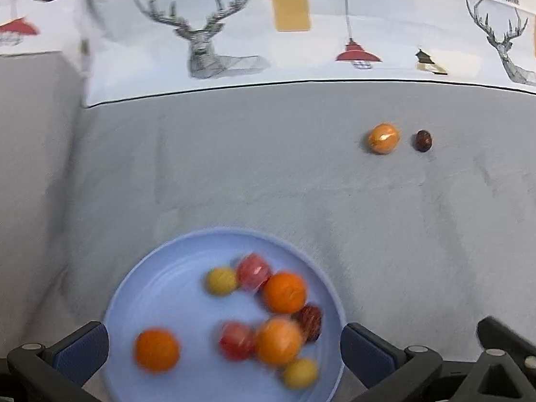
(1) Which has the lower depth value, the blue plate located at (163, 291) or the small orange fruit located at (279, 337)?
Solution: small orange fruit
(2) Tell me how wide the small orange fruit located at (279, 337) is. In metres, please.
Solution: 0.036
(3) Based on this photo, what's the distance between the blue plate located at (163, 291) and the small orange fruit located at (279, 337)? In metres, please.
Solution: 0.113
